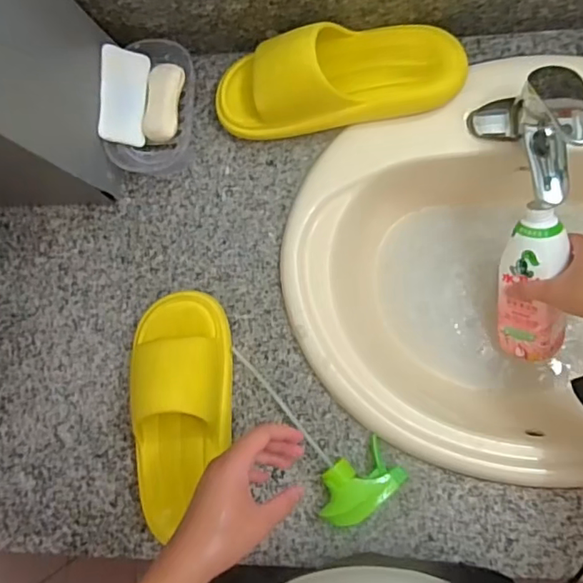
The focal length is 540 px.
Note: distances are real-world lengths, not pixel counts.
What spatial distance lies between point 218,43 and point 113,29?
0.118 m

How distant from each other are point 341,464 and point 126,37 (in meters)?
0.536

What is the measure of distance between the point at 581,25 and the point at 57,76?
0.561 m

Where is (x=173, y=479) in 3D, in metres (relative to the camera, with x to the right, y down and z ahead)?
(-0.126, 0.202, 0.585)

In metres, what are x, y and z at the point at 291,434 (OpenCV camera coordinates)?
(0.000, 0.124, 0.472)

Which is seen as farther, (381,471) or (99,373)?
(99,373)

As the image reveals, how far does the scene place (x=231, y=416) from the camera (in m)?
0.603

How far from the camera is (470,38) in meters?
0.624

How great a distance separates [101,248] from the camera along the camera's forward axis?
2.155 feet

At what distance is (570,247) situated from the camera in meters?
0.569

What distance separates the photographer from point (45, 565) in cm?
88.0

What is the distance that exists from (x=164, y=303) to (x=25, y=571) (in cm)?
53.9

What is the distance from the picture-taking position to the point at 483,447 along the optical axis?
0.556m

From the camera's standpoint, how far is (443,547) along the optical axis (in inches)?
22.22

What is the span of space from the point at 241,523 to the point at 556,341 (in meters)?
0.420

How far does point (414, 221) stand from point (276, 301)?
20.4cm

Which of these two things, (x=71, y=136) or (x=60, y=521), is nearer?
(x=71, y=136)

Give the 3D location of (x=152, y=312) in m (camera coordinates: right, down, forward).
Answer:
(-0.155, 0.023, 0.604)

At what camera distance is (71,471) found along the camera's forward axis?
24.67 inches

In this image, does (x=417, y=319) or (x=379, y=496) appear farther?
(x=417, y=319)

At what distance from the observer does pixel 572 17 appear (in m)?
0.590
